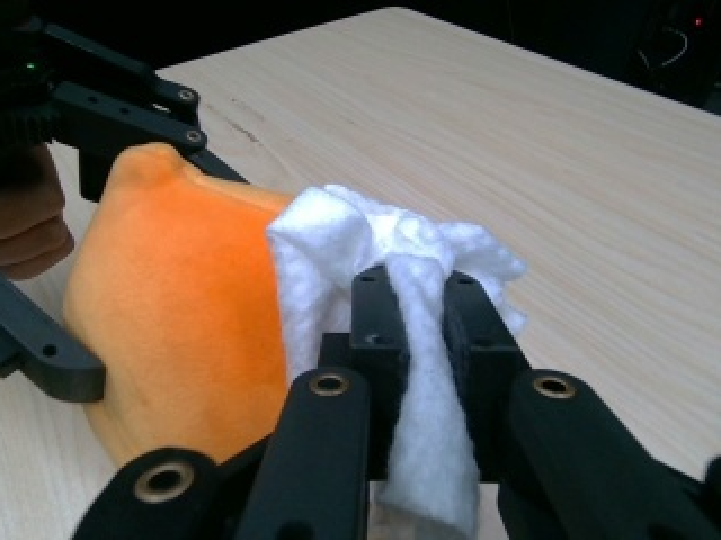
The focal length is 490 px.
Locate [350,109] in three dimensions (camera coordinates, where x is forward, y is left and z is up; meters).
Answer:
(0.448, 0.009, 0.148)

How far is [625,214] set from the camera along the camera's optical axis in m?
0.33

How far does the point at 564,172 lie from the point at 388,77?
0.716ft

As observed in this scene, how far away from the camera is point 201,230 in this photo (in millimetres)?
121

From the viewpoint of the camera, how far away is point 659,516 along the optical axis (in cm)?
4.6

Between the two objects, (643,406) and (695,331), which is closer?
(643,406)

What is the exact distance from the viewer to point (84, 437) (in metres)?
0.22

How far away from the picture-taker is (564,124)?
1.377ft

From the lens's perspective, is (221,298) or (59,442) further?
(59,442)

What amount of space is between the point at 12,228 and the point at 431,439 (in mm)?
186

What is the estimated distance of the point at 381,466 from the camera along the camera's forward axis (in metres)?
0.07

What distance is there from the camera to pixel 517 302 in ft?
0.90

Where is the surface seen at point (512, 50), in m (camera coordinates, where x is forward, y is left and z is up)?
(0.545, -0.170, 0.246)

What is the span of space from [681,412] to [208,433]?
214 mm

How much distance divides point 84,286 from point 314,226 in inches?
2.50

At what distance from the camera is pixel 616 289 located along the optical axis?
0.28 metres

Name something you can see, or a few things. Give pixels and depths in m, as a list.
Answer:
- crumpled white wipe (370, 241): 0.115 m
- toy (179, 304): 0.114 m
